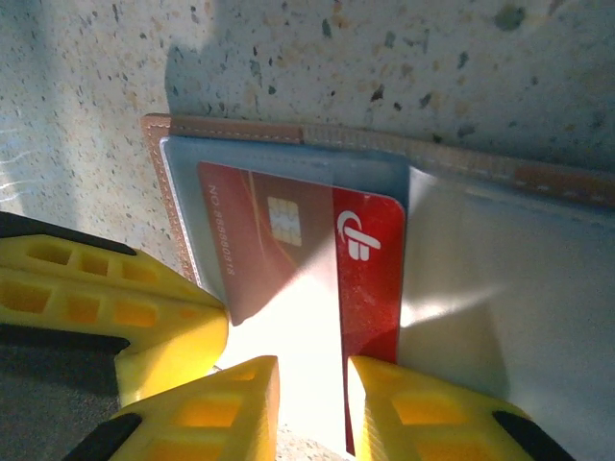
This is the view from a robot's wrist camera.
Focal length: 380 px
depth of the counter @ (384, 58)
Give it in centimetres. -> The depth of the counter @ (384, 58) is 6.4cm.
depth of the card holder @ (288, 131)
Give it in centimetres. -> The depth of the card holder @ (288, 131) is 8.3cm.
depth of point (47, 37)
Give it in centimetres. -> The depth of point (47, 37) is 13.8cm.
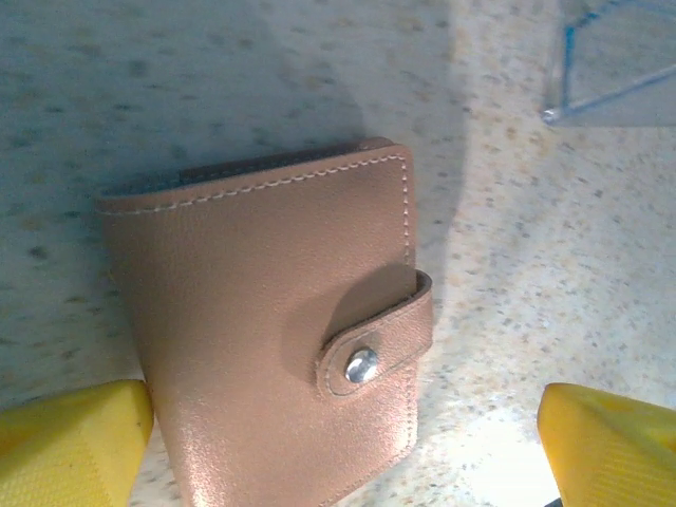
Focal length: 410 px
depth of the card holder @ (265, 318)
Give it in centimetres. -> The depth of the card holder @ (265, 318) is 9.1cm.
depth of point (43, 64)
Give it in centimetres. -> The depth of point (43, 64) is 7.8cm.
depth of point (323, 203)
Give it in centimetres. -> The depth of point (323, 203) is 9.2cm.
